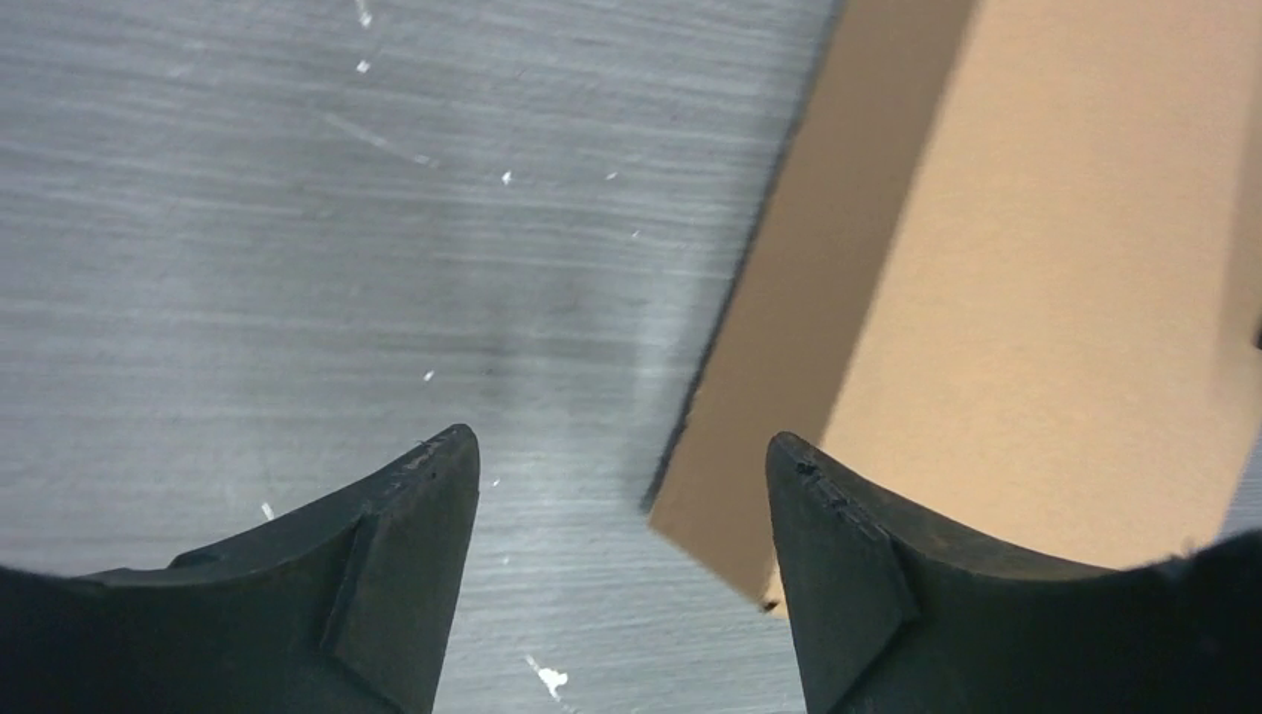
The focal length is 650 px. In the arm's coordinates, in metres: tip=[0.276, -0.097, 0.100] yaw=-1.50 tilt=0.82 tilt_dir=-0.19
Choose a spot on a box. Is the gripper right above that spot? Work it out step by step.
Box: at (991, 316)
Where the gripper would land: (558, 389)
Offset right in the image ~ 0.126 m
Offset up in the image ~ 0.027 m
Image right, in the arm's axes = (cos(yaw), sin(yaw)) = (cos(-1.50), sin(-1.50)) = (0.071, -0.997)
Image up, in the arm's axes = (-sin(yaw), cos(yaw)) = (0.997, 0.071)
Move = offset right * image right + offset up * image up = 0.126 * (0.071, -0.997) + 0.027 * (0.997, 0.071) = (0.036, -0.124) m
New position = tip + move = (0.276, -0.097) + (0.036, -0.124) = (0.312, -0.221) m
Length of the move = sqrt(0.036**2 + (-0.124)**2) = 0.129 m
Lined up (within 0.02 m)? 0.129 >= 0.02, so no
